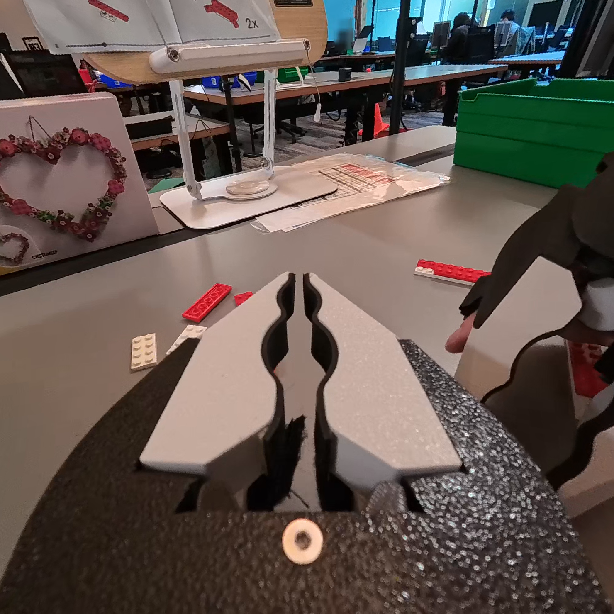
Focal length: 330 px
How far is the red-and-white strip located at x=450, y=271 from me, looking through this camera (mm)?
The depth is 295mm.
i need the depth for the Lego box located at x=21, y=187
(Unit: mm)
Roughly 301mm.
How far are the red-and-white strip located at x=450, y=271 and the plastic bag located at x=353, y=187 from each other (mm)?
Roughly 250mm in a straight line.
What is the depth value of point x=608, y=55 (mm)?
Depth: 1445mm.
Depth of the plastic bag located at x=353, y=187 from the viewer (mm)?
491mm or so.
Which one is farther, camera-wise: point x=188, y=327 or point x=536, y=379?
Point x=188, y=327, it's more distant.
